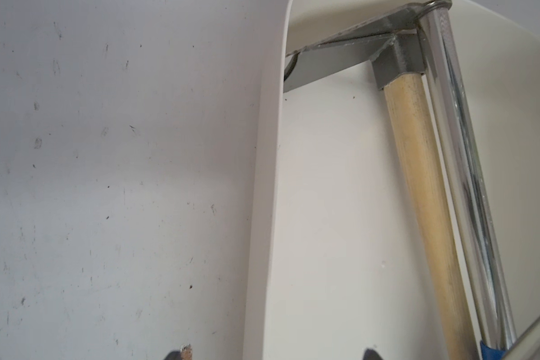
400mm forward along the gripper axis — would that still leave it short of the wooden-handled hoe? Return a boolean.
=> False
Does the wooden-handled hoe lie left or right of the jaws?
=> right
